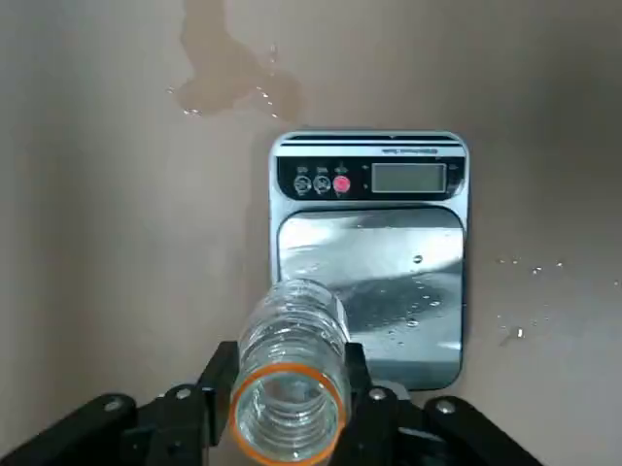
Q: What's the minimum gripper opening that fits around the display @ (409, 178)? Roughly is fine. Write numbers in words.
A: Twenty-one millimetres
Q: Tell me how far it is between the display @ (409, 178) and the balance @ (369, 262). Roughly is fine. Write numbers in words.
A: Seventy millimetres
Q: i need the depth for the puddle @ (228, 73)
Roughly is fine. Write numbers in words.
A: Two hundred ninety millimetres
Q: Give me a length estimate for the display @ (409, 178). Roughly is fine. Write numbers in words.
A: Fifty-four millimetres
Q: Estimate the distance that separates the puddle @ (228, 73) and the steel plate @ (398, 282). Roughly is fine. Write numbers in words.
A: Two hundred five millimetres
Q: Let me know the depth of the display @ (409, 178). Roughly is fine. Write numbers in words.
A: Two hundred seventy-nine millimetres
